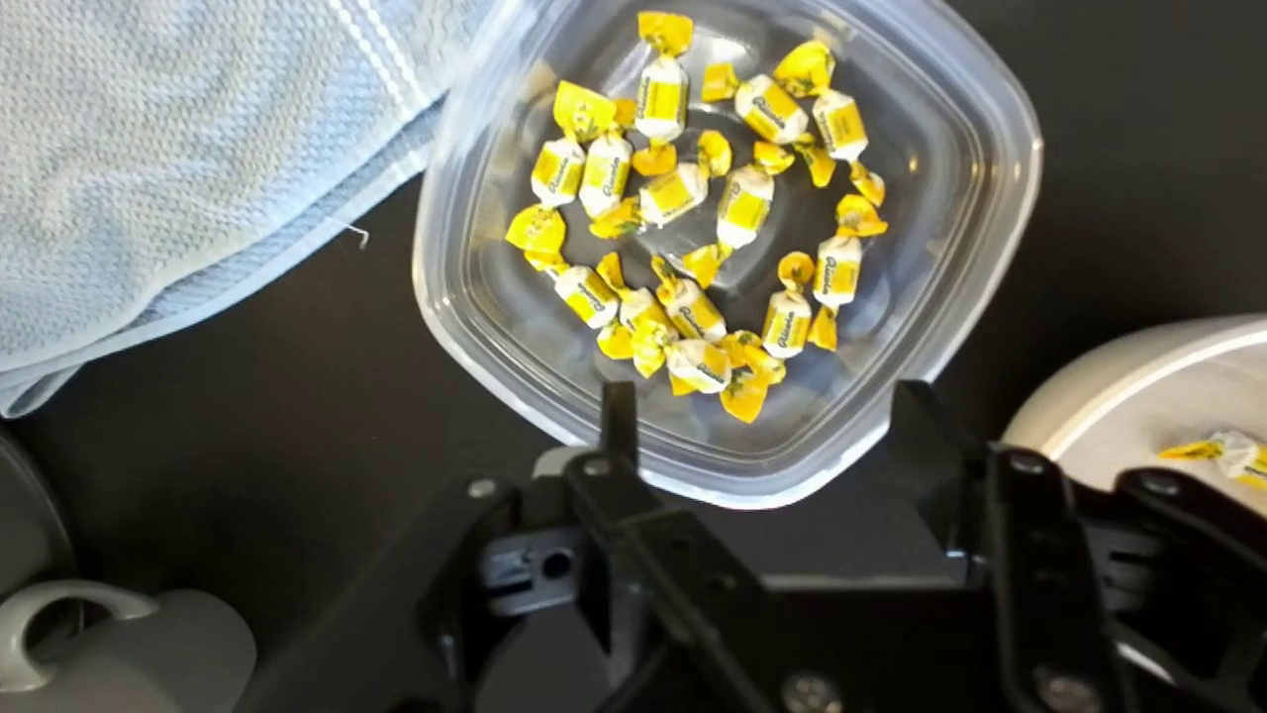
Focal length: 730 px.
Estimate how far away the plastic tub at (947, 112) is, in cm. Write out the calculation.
Actual size ≈ 18.4 cm
Edges: (415, 254), (1011, 254)
Size in the image = 1011 - 415 = 596 px
Depth = focal length * actual size / size in the image = 730 * 18.4 / 596 = 22.5 cm
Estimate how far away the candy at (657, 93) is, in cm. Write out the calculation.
Actual size ≈ 1.7 cm
Edges: (638, 93), (687, 95)
Size in the image = sqrt((687 - 638)^2 + (95 - 93)^2) = 49 px
Depth = focal length * actual size / size in the image = 730 * 1.7 / 49 = 25.3 cm
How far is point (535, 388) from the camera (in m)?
0.25
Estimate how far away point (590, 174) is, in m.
0.26
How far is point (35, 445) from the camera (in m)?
0.35
